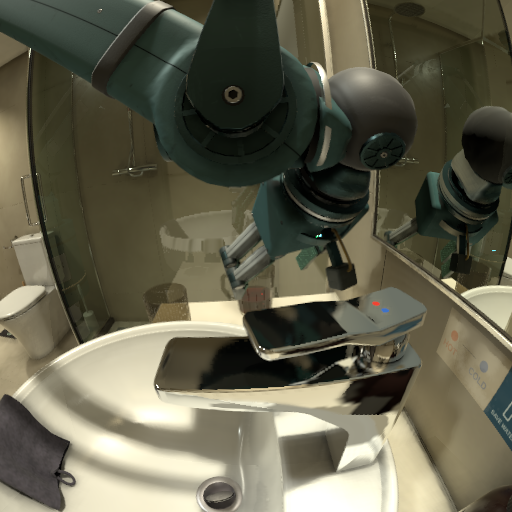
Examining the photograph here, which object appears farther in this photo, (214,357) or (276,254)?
(276,254)

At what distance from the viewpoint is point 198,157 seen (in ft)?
0.48

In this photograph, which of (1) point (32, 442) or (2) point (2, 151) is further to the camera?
(2) point (2, 151)

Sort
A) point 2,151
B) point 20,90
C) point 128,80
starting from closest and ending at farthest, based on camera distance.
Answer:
point 128,80, point 20,90, point 2,151

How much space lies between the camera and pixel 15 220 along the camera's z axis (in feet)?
5.02

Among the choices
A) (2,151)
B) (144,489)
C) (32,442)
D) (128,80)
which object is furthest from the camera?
(2,151)

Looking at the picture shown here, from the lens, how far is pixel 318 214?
230 mm

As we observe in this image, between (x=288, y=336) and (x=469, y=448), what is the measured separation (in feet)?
0.84

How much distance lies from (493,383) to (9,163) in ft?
8.55

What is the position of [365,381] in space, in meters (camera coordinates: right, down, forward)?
(0.060, 0.068, 0.125)

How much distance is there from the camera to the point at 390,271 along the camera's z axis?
35.0 cm

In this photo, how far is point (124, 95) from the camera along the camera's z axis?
13.4 cm

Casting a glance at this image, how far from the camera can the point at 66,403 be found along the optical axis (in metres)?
0.28

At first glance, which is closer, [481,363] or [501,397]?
[501,397]

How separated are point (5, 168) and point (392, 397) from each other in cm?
255.2

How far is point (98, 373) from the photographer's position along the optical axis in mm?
340

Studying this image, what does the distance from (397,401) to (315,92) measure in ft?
0.66

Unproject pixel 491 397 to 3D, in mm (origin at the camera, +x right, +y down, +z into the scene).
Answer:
(206, 124, 143)

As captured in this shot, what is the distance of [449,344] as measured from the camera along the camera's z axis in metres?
0.22

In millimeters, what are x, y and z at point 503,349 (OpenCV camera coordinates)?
(203, 77, 141)

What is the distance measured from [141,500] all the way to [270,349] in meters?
0.34

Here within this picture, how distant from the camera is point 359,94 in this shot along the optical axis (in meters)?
0.14

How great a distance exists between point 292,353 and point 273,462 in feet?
0.76
